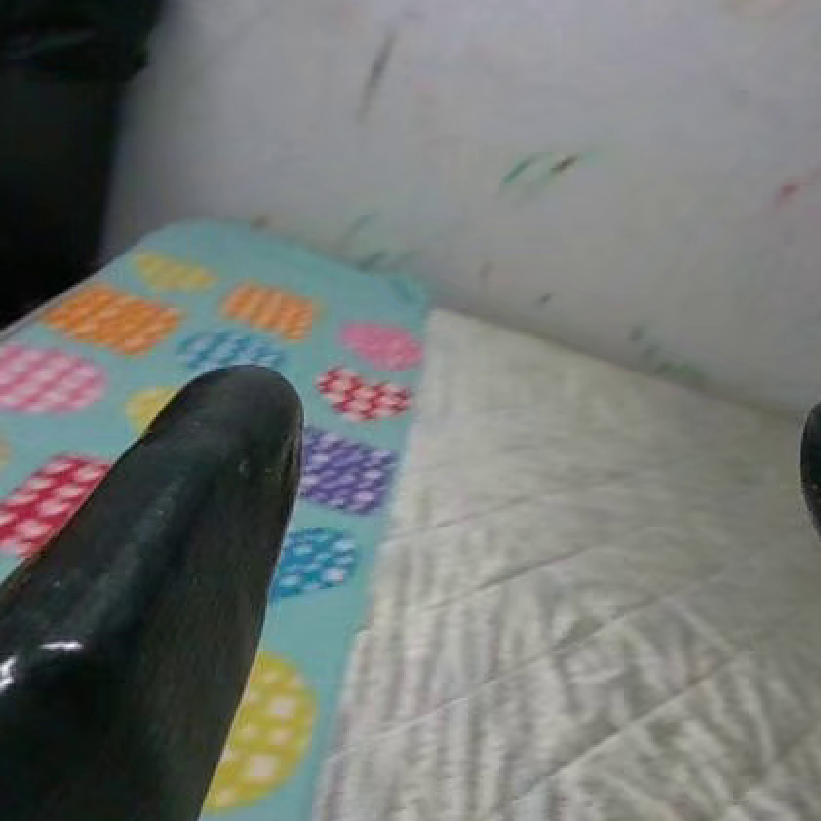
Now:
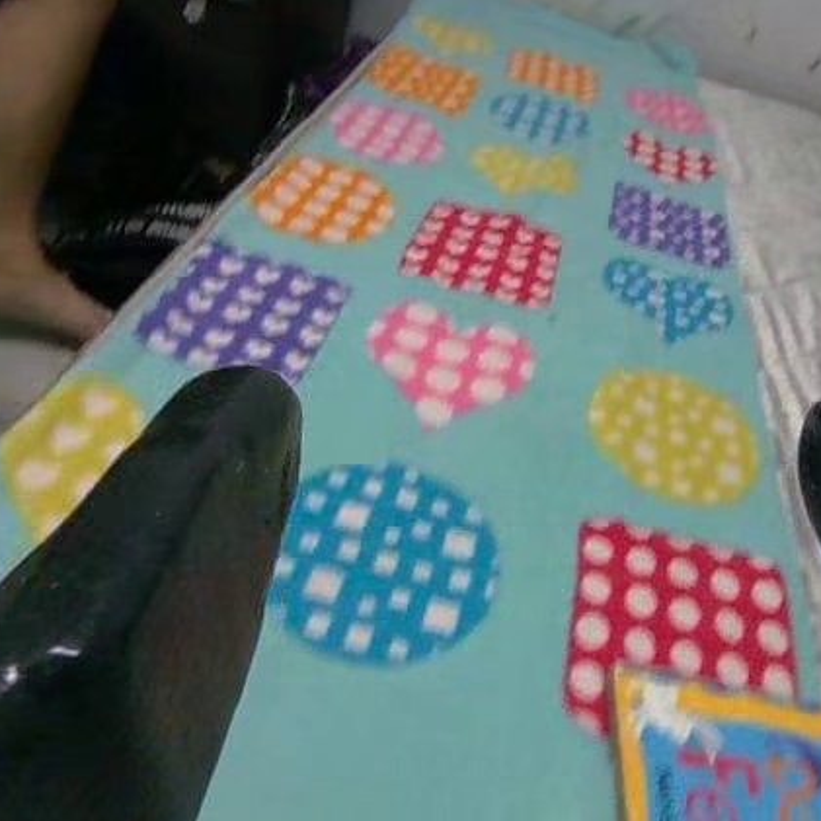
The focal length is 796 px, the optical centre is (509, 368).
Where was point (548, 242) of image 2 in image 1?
hidden
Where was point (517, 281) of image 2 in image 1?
hidden
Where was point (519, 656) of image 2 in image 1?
out of view
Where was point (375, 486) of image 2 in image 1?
out of view
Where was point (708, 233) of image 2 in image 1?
[371, 475]
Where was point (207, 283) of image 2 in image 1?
out of view
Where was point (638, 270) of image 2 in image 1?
hidden
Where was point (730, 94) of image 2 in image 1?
[463, 325]
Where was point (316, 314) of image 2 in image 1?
out of view
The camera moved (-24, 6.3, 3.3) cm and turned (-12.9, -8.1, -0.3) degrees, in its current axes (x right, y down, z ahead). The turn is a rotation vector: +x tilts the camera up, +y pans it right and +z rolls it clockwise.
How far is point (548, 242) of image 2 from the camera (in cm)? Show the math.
Same point in image 1: hidden, so can't triangulate
Depth ~ 73.5 cm
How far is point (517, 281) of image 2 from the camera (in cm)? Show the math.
Same point in image 1: hidden, so can't triangulate
Depth ~ 67.3 cm
